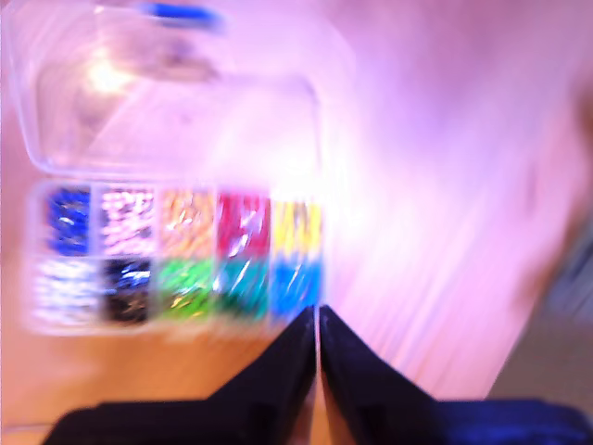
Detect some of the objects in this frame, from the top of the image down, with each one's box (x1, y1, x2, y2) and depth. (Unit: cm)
colorful bead: [46, 188, 90, 256], 18.3 cm
colorful bead: [101, 190, 156, 255], 18.6 cm
colorful bead: [161, 191, 214, 258], 18.8 cm
colorful bead: [217, 194, 271, 258], 19.0 cm
colorful bead: [272, 202, 322, 260], 19.2 cm
colorful bead: [213, 259, 268, 320], 18.8 cm
colorful bead: [34, 259, 99, 325], 18.1 cm
colorful bead: [159, 260, 213, 319], 18.6 cm
colorful bead: [104, 260, 151, 323], 18.4 cm
colorful bead: [271, 262, 322, 317], 19.1 cm

